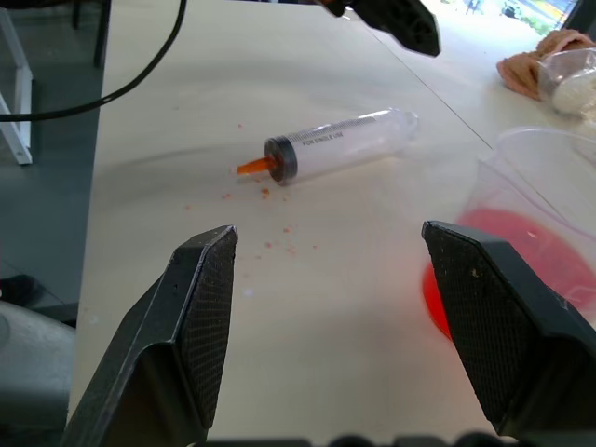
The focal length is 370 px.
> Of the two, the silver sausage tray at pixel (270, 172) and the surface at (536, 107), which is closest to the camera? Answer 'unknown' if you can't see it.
unknown
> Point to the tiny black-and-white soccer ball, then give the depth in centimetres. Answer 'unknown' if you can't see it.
unknown
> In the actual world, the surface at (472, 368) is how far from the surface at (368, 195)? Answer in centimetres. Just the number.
24.1
